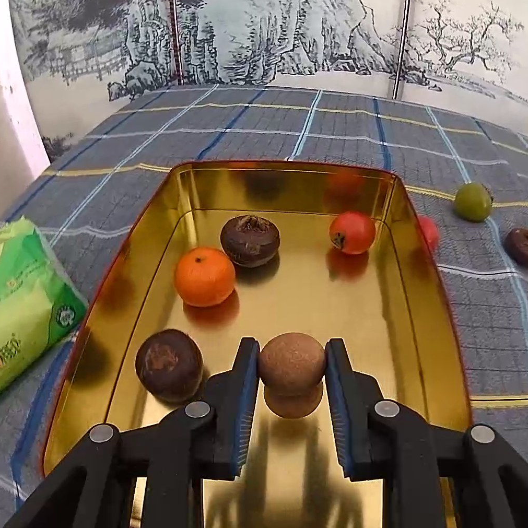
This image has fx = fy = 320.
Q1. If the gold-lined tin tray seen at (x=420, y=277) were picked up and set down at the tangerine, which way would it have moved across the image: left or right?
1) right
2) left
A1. 2) left

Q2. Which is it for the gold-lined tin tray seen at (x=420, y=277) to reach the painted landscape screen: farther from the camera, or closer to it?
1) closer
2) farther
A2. 2) farther

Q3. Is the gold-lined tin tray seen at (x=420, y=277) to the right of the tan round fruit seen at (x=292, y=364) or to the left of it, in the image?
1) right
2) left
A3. 1) right

